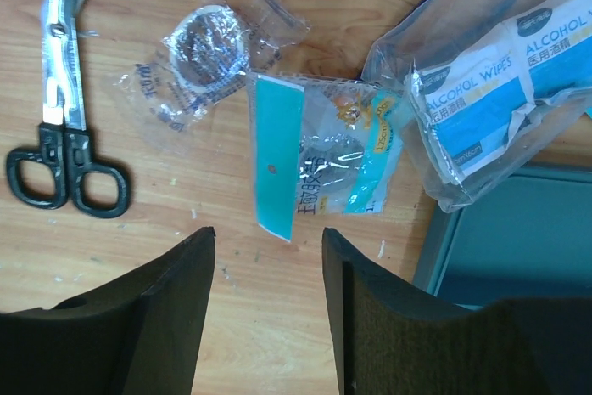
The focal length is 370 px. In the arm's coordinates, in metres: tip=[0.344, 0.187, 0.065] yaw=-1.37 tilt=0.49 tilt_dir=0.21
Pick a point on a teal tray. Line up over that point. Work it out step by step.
Teal tray: pixel (545, 241)
Going straight down, the gripper lands at: (269, 213)
Gap right in the picture ≈ 0.153 m
Gap up in the picture ≈ -0.027 m
Picture right, in the arm's axes = (cos(yaw), sin(yaw)) = (cos(-1.37), sin(-1.37)) = (0.199, -0.980)
Picture up, in the arm's axes = (-sin(yaw), cos(yaw)) = (0.980, 0.199)
Move = gap right × picture right + gap up × picture up = 0.153 × (0.199, -0.980) + (-0.027) × (0.980, 0.199) = (0.004, -0.155) m
Goal = tip + move = (0.344, 0.187) + (0.004, -0.155) = (0.348, 0.032) m
Distance to move = √(0.004² + (-0.155)²) = 0.155 m
Lined up before the move (within 0.02 m)? 0.155 ≥ 0.02, so no
